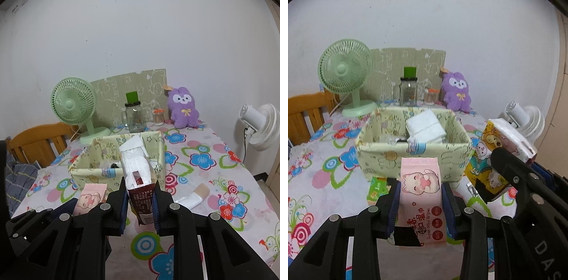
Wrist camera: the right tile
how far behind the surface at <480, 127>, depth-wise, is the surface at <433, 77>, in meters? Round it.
0.14 m
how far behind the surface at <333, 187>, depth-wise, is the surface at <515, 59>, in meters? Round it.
0.39 m
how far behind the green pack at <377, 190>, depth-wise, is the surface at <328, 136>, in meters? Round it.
0.16 m
